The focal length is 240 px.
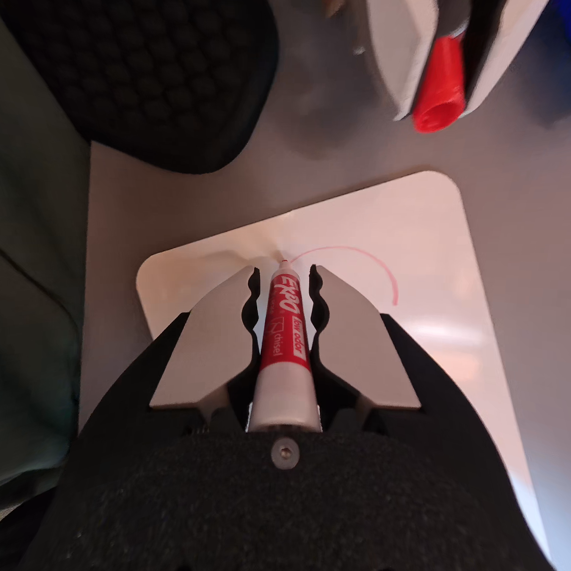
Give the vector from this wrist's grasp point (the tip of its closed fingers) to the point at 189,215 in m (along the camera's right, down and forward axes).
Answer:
(-0.068, -0.042, 0.027)

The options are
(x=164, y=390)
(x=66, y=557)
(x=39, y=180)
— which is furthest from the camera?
(x=39, y=180)

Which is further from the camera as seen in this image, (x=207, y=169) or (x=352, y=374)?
(x=207, y=169)

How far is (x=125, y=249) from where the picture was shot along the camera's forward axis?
0.578 feet

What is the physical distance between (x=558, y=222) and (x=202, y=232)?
237mm

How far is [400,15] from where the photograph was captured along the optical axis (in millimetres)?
75

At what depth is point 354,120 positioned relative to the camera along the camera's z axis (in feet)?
0.525

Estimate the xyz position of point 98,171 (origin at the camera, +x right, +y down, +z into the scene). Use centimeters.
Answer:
(-13.6, -8.3, 17.4)

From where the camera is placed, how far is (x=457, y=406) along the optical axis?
2.44 inches

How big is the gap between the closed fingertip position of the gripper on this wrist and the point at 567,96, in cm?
20.9

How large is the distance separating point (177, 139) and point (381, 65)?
0.123 meters

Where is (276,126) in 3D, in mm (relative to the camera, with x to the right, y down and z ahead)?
(-6, -108, 163)

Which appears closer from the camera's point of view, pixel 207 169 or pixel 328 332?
pixel 328 332

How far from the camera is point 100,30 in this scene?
0.150m

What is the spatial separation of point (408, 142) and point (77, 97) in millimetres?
217

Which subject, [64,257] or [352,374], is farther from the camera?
[64,257]

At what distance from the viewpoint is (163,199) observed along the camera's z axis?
17.2cm

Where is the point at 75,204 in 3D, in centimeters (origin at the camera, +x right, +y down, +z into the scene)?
(-14.7, -5.7, 16.8)

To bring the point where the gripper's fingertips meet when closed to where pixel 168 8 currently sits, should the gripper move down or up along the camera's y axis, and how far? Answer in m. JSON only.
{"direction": "up", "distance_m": 0.160}

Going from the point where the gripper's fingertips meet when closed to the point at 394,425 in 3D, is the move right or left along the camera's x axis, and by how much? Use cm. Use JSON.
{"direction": "right", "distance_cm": 2.7}

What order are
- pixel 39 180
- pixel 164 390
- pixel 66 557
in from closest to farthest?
pixel 66 557 → pixel 164 390 → pixel 39 180

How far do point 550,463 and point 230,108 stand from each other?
12.51 inches

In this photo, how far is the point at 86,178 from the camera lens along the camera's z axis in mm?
174

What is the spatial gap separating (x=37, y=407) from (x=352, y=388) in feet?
0.700

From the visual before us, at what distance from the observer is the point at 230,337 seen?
0.083 meters

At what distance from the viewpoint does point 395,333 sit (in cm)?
8.4

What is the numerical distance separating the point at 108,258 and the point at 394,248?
8.12 inches
